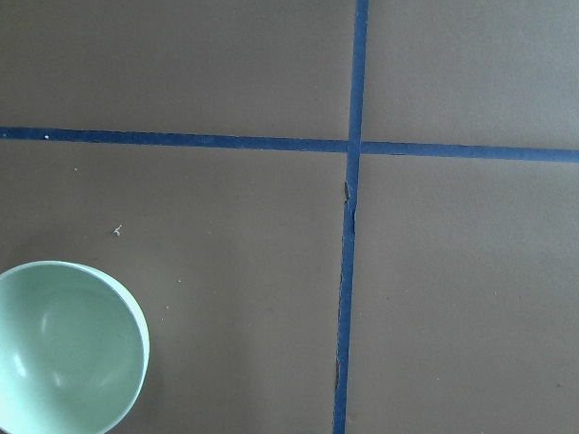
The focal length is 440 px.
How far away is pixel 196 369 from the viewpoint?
1.223 feet

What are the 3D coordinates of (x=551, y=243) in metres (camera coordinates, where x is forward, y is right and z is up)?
(0.368, 0.219, -0.022)

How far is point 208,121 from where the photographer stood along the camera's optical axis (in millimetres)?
360

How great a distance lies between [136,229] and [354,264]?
18.4 cm

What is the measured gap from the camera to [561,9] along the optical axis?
1.170ft

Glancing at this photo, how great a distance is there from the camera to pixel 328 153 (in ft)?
1.188

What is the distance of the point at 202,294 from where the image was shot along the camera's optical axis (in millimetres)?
369

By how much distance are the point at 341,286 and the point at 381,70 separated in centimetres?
18.0

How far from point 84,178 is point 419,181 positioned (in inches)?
10.88

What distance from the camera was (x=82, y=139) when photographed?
36.0 cm

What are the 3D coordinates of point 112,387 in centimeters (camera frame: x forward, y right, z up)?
(35.1, -14.1, -13.7)

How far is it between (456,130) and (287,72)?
147mm

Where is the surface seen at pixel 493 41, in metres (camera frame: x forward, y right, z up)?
(0.358, 0.166, 0.143)

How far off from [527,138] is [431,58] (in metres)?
0.102

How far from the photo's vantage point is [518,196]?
36.5cm

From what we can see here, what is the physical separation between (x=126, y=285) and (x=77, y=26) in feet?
0.705

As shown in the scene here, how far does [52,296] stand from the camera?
0.354 meters

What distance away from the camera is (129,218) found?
0.365 metres
